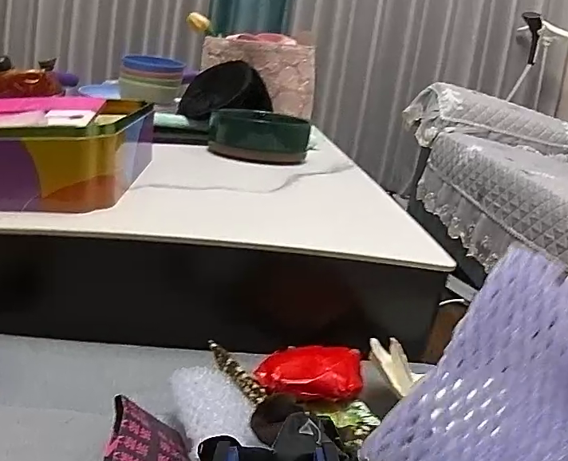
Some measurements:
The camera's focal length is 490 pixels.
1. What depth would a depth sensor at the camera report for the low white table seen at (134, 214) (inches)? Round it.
16 inches
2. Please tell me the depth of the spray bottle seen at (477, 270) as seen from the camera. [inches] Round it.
I don't see the spray bottle anywhere in the frame.
